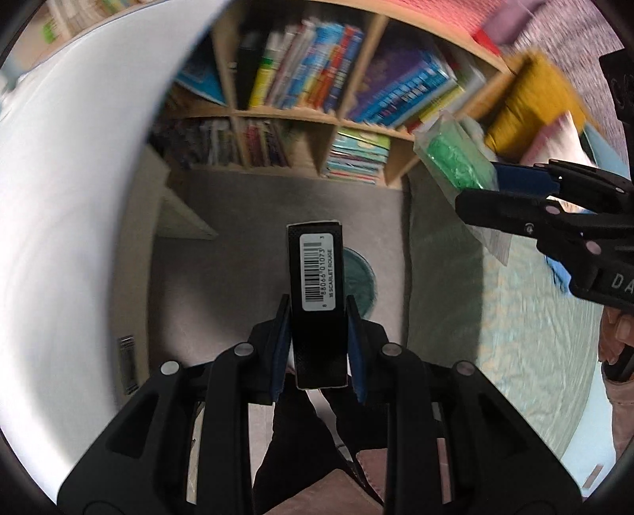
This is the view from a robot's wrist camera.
Prompt: Find the narrow black box. Give the pixel, then the depth in m. Not visible? Then just say "N/A".
Response: (317, 301), 0.106 m

Prompt: what is distance of point (454, 109) to the camera
Response: Roughly 0.479 m

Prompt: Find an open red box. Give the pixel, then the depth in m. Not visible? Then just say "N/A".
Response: N/A

Prompt: Point (298, 260) is less than 0.049 m from camera, true? Write 1 for yes and 0 for no.
Response: 0

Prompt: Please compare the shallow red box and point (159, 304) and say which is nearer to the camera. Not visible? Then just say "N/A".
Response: N/A

